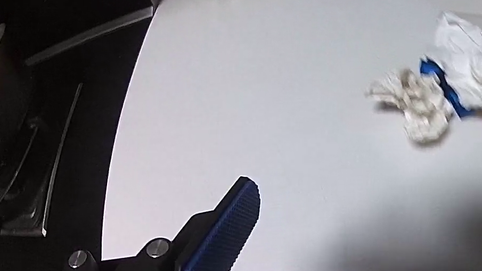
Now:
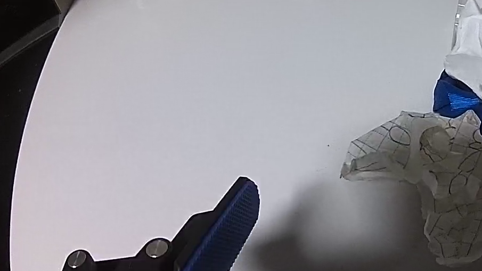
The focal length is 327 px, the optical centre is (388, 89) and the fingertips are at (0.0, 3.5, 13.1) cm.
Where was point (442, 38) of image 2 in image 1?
[431, 41]
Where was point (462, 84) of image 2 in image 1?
[433, 62]
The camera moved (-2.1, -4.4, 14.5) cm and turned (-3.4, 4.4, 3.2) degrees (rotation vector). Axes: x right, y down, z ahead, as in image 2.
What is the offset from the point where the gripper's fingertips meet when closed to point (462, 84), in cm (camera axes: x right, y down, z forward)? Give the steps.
Match in image 1: (433, 62)
Lens distortion: small
Without the rotation = (433, 62) rotated by (3.4, -4.4, -3.2) degrees = (406, 41)
Disparity in x = 406 - 462 = -56 px
Pixels from centre = 406 - 388 = 18 px
Depth = (focal length * move right - pixels from centre * move ahead) / disparity = (327 * (-2.1) - 18 * 14.5) / (-56) = (-686.7 - 261) / (-56) = -947.7 / (-56) = 16.9 cm
Right of the camera = (x - centre x) * depth / focal length = (462 - 388) * 16.9 / 327 = 3.8 cm
Down from the camera = (y - centre y) * depth / focal length = (84 - 89) * 16.9 / 327 = -0.3 cm
From the fingertips = (right, down, depth) - fingertips = (3.8, -0.3, 16.9) - (0.0, 3.5, 13.1) = (3.8, -3.8, 3.8) cm
Between the fingers? no
